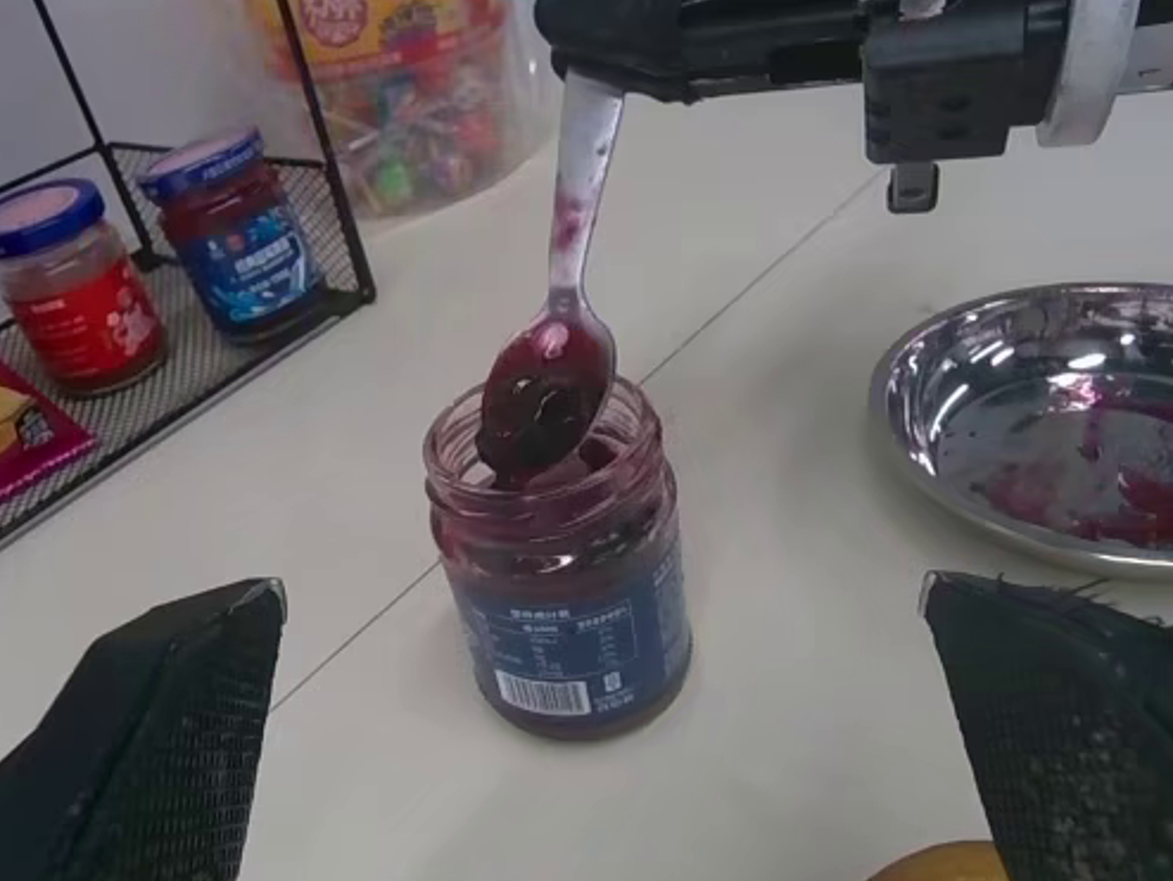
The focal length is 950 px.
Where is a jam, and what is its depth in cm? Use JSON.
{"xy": [563, 561], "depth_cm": 19.9}
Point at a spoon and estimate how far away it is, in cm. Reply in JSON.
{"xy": [554, 371], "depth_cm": 19.8}
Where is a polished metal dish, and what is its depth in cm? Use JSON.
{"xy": [1102, 423], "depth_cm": 28.4}
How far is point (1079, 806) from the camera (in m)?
0.07
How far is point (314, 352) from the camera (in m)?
0.43
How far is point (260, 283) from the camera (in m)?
0.42
